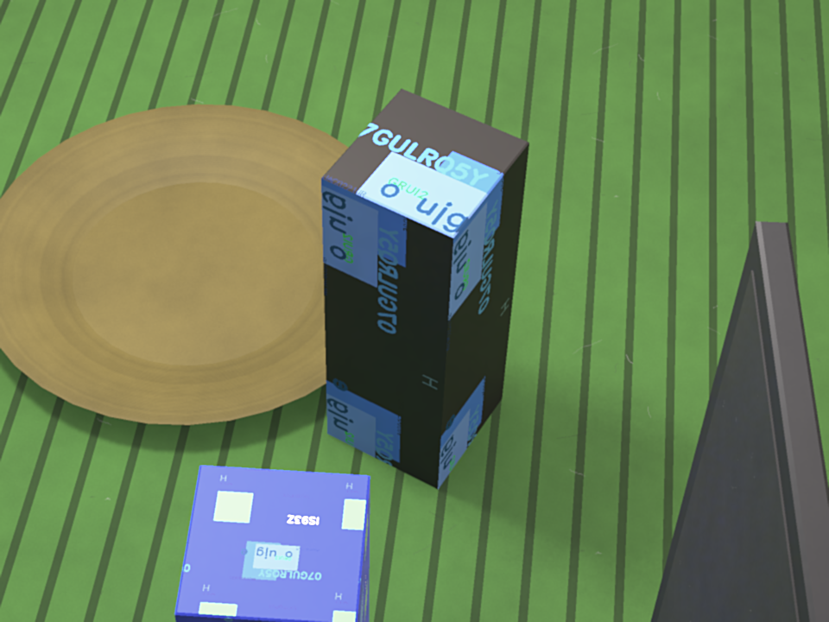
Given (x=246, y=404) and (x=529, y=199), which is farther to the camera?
(x=529, y=199)

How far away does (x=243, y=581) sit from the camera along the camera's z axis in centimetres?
64.5

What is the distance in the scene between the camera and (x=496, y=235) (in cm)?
80.1

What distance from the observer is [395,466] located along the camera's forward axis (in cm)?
90.4

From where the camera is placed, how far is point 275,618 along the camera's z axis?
0.64 meters

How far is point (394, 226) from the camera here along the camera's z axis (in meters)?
0.76

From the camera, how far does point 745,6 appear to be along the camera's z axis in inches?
45.76

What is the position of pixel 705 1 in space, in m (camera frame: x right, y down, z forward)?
(0.201, -0.214, 1.165)

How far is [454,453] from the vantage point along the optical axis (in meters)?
0.90

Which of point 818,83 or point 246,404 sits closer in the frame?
point 246,404

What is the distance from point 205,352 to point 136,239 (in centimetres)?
9.8

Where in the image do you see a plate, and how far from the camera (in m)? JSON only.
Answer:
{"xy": [170, 264], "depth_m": 0.991}

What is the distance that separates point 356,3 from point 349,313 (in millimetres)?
389

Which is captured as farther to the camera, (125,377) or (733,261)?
(733,261)

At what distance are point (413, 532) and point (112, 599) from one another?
0.16m

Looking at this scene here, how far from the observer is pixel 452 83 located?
1104 millimetres

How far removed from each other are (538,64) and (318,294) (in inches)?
9.86

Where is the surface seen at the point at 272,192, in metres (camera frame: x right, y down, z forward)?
(-0.087, -0.073, 1.029)
